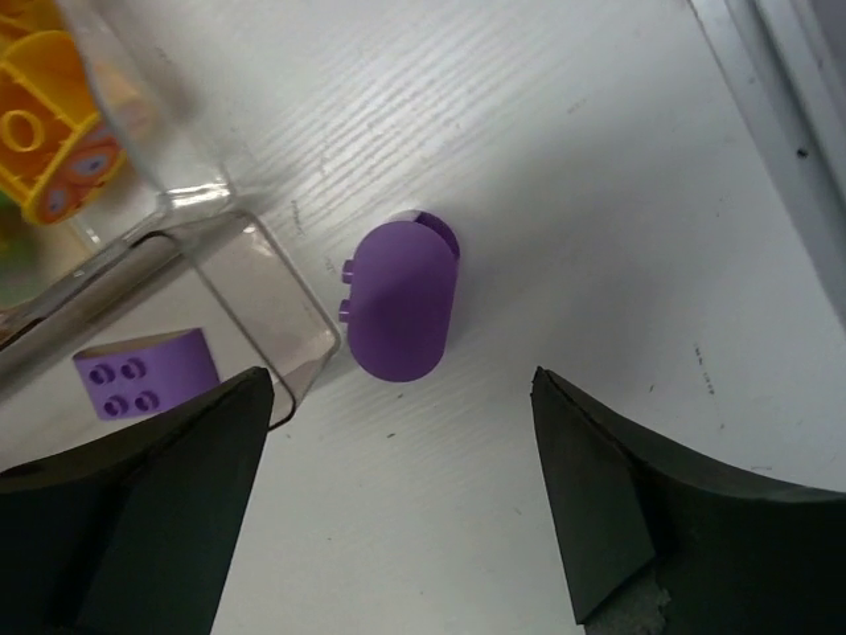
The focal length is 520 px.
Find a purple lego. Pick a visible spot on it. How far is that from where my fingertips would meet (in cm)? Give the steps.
Where the fingertips would meet: at (401, 383), depth: about 14.9 cm
Purple lego: at (146, 376), depth: about 22.7 cm
Ahead = object depth - fingertip depth = 22.7 - 14.9 = 7.8 cm
Right of the fingertips: about -11.6 cm
Down from the fingertips: about 0.6 cm
Total distance = sqrt(ahead^2 + right^2 + down^2) = sqrt(7.8^2 + (-11.6)^2 + 0.6^2) = 14.0 cm
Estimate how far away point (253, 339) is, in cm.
24.1
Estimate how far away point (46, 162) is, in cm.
17.9
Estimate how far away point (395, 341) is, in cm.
20.0
